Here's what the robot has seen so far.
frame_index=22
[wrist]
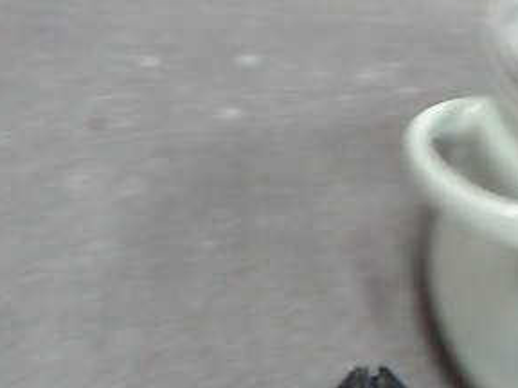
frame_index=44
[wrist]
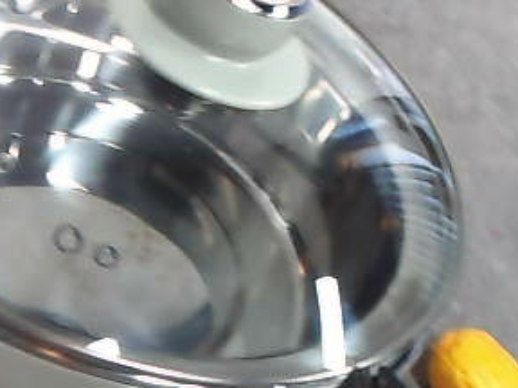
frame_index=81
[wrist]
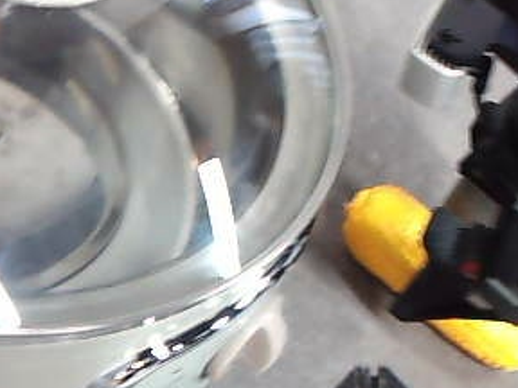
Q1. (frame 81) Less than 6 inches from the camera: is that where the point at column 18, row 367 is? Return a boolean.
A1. False

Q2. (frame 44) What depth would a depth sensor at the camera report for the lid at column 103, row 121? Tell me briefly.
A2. Roughly 15.3 inches.

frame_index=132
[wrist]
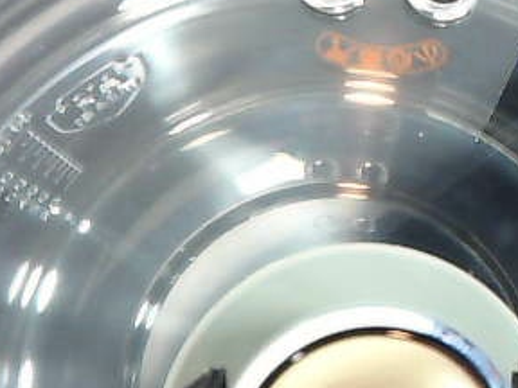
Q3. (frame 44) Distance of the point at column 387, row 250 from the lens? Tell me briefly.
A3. About 12.7 inches.

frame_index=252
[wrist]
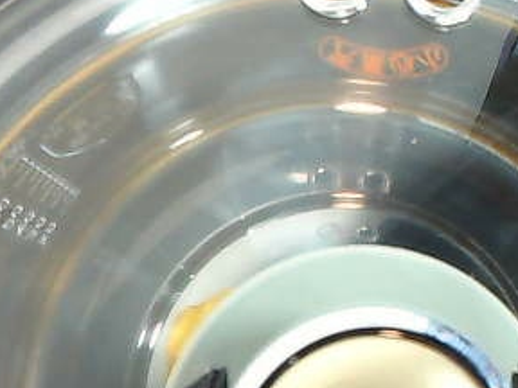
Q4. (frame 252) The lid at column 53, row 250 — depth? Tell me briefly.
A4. Around 7.1 inches.

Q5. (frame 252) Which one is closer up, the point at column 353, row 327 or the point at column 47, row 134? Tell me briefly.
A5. The point at column 353, row 327 is the nearer one.

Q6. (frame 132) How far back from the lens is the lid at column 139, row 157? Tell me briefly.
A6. I'd estimate 7.4 inches.

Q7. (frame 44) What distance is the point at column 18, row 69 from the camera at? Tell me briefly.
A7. Roughly 14.2 inches.

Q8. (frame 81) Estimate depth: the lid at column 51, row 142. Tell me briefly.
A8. The depth is 14.6 inches.

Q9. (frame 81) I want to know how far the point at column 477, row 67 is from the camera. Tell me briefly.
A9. It's roughly 13.1 inches from the lens.

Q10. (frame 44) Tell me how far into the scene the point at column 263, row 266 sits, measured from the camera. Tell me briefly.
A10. The depth is 15.3 inches.

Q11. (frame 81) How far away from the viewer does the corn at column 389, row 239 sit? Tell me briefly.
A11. That's 16.4 inches.

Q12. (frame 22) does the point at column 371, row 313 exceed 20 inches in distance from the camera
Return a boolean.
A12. False

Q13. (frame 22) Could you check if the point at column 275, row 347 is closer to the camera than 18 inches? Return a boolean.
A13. True

